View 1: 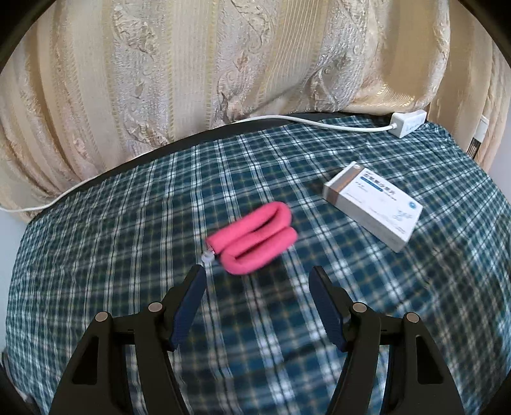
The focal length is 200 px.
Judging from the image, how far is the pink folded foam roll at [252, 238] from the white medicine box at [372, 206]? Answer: Just about 4.6 inches.
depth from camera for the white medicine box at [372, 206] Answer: Around 6.5 inches.
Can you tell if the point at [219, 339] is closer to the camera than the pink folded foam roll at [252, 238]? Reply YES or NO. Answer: YES
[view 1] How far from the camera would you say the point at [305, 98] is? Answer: Maybe 11.8 inches.
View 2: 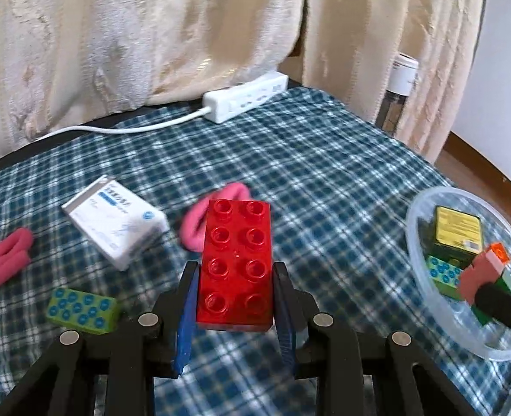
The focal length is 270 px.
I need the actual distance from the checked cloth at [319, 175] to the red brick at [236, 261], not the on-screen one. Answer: About 9.1 inches, straight-line.
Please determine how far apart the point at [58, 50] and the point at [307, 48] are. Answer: approx 18.7 inches
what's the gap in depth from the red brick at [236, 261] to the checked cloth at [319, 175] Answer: It's 8.1 inches farther away.
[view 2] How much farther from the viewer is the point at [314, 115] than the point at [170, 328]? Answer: Around 14.3 inches, I think.
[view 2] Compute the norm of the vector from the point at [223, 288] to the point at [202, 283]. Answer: Roughly 0.4 inches.
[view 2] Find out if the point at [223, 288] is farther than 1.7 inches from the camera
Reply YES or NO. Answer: YES
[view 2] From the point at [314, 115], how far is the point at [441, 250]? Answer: 12.3 inches
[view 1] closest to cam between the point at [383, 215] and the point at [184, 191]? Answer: I'd say the point at [383, 215].
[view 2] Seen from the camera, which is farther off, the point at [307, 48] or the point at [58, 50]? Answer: The point at [307, 48] lies farther out.
